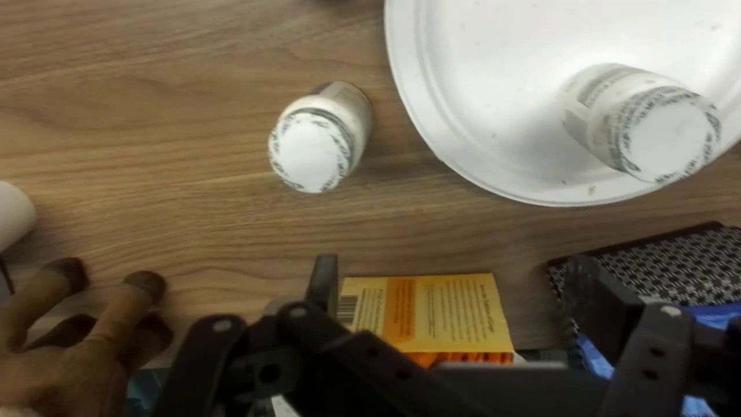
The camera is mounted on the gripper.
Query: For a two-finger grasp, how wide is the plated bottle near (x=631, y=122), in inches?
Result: around 1.9 in
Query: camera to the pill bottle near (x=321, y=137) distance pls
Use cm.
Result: around 19.7 cm
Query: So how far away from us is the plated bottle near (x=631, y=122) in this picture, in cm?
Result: around 18.1 cm
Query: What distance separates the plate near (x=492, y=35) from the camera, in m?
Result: around 0.246 m
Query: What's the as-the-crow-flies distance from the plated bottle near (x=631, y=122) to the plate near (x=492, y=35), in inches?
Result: around 3.9 in
